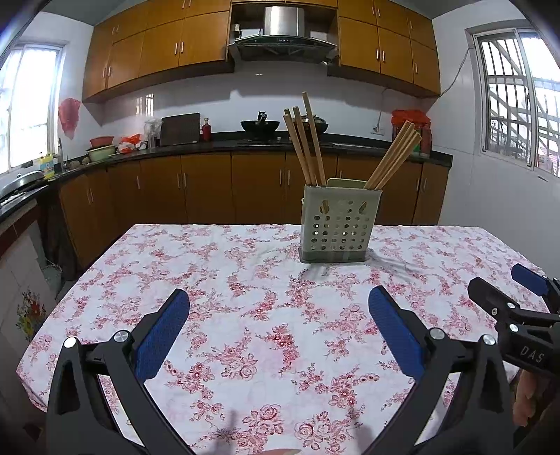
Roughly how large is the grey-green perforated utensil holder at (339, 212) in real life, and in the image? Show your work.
Actual span ≈ 15.6 cm
Edge pixels: (337, 262), (343, 179)
Span in pixels = √((343 − 337)² + (262 − 179)²) = 83 px
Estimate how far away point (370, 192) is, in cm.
33.2
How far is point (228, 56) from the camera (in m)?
1.30
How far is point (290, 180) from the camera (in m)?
1.52
